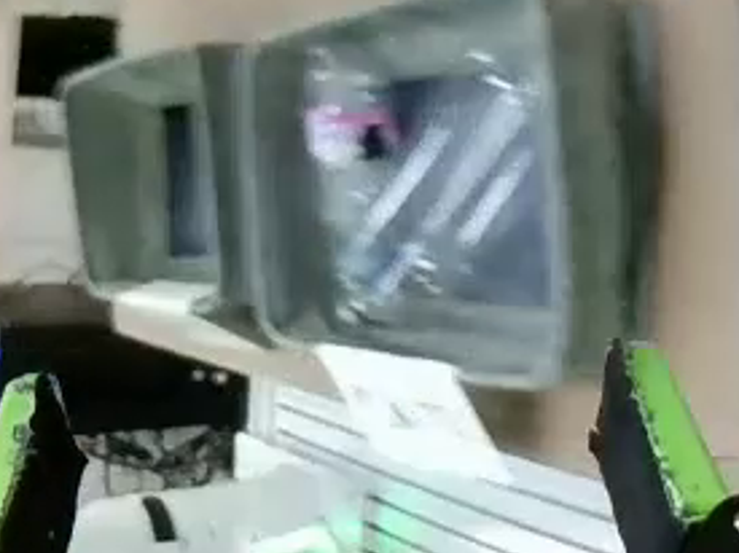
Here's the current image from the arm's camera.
what depth is point [576, 157] at
Roughly is fine. Answer in a sentence.
=> Point [576, 157] appears at a camera distance of 0.49 m.
Of point [313, 175] and point [638, 210], which has the smaller depth? Answer in a sentence.
=> Checking point [313, 175] against point [638, 210], the one with less depth is point [638, 210].
Is it more than 1 m from the camera to point [259, 108]?
=> No
Looking at this photo, what's the depth of point [251, 280]? Roughly is fine. Answer in a sentence.
=> From the viewpoint of this photo, point [251, 280] is 0.77 m away.
Let me check the distance from point [638, 210] to point [345, 248]. Roughly is fine. Answer in a sentence.
=> The direct distance between point [638, 210] and point [345, 248] works out to 0.25 m.
Tell me the distance from the viewpoint to point [345, 248]. Roughly is fine. Answer in a sentence.
=> From the look of it, point [345, 248] is 0.72 m from the camera.
